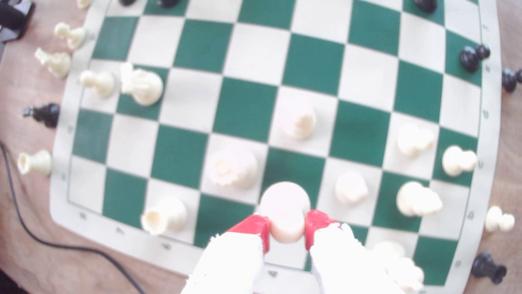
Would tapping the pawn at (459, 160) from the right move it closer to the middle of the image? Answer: yes
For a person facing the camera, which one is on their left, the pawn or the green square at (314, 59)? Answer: the pawn
